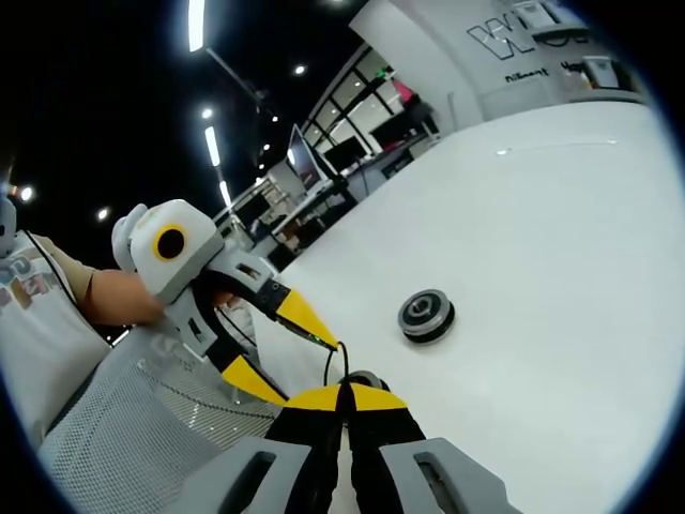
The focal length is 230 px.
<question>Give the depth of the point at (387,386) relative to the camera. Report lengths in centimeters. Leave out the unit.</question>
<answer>14.0</answer>
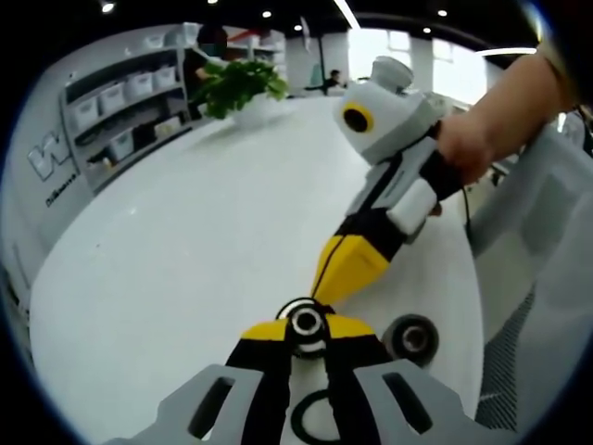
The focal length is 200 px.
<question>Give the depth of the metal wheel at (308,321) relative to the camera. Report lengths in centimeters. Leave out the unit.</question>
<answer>12.0</answer>
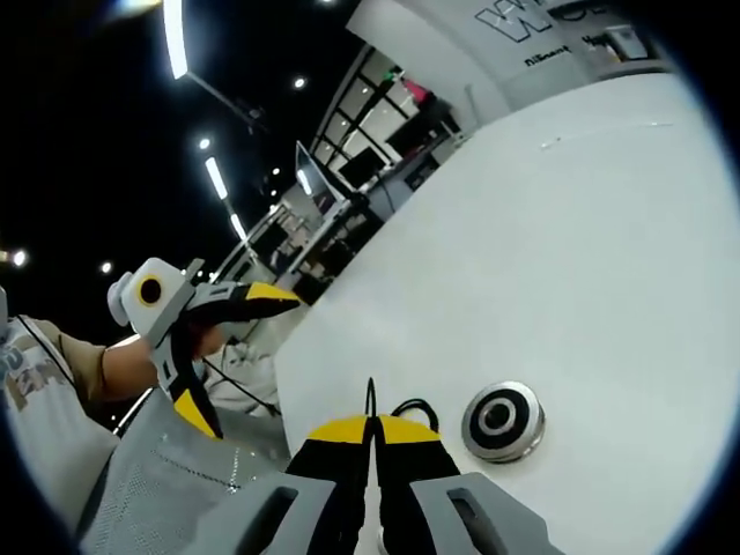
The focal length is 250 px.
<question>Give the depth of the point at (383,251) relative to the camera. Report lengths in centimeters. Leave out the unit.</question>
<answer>48.9</answer>
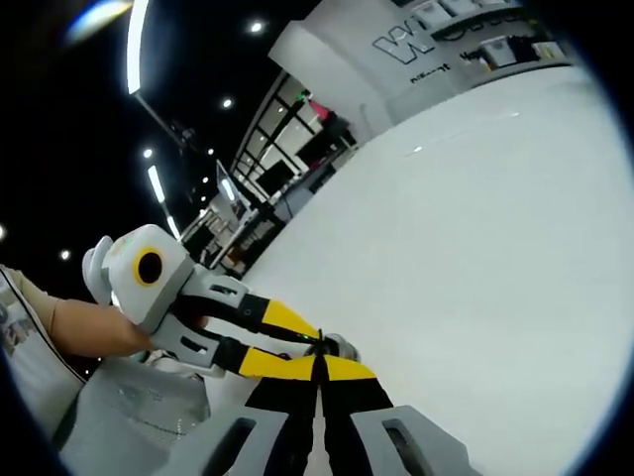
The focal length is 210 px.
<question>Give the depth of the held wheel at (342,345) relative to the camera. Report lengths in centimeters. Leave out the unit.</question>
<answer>13.2</answer>
